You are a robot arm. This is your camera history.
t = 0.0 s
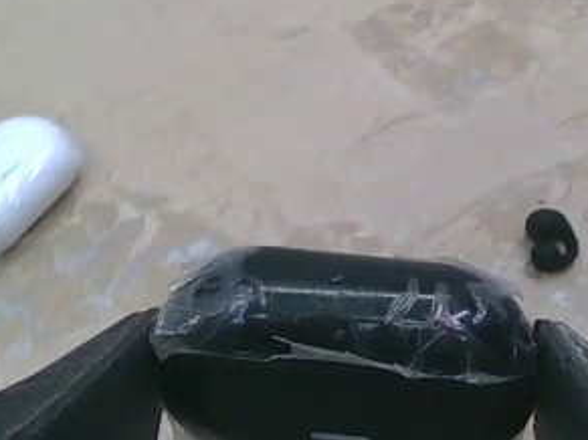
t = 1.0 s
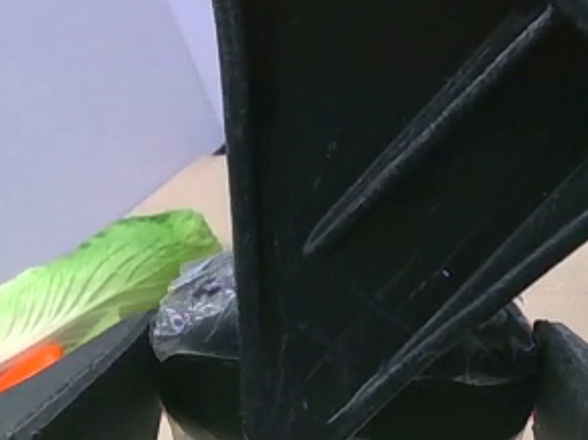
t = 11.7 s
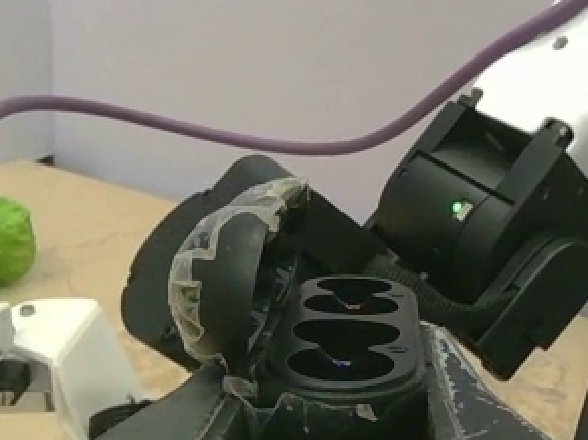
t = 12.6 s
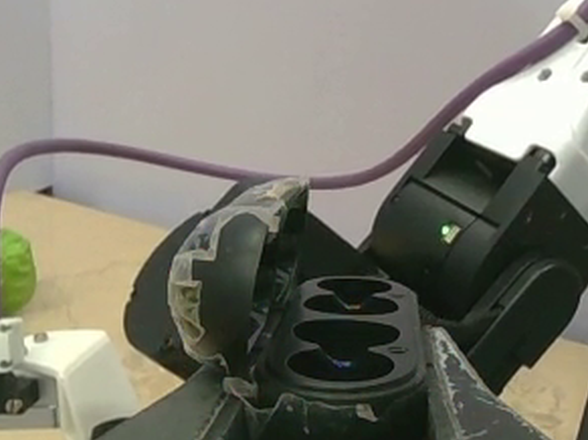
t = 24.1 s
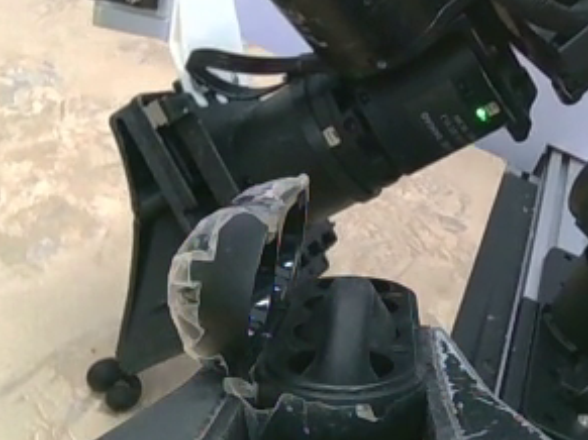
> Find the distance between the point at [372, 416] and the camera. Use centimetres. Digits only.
10.2
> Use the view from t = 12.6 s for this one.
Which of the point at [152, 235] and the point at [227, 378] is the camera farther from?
point at [152, 235]
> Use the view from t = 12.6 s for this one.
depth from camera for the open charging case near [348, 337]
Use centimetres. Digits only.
12.7
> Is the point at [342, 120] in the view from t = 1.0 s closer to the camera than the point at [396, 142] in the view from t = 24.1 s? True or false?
true
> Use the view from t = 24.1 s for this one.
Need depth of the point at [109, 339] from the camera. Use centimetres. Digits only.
40.5
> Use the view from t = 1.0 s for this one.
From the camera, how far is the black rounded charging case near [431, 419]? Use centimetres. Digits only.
12.6
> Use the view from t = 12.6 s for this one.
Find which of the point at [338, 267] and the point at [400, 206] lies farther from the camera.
point at [400, 206]
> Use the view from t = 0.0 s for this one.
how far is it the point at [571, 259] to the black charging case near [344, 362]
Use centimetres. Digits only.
20.9
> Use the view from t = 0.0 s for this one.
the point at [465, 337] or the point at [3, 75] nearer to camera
point at [465, 337]
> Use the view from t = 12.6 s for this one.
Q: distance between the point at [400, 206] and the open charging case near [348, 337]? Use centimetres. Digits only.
18.9
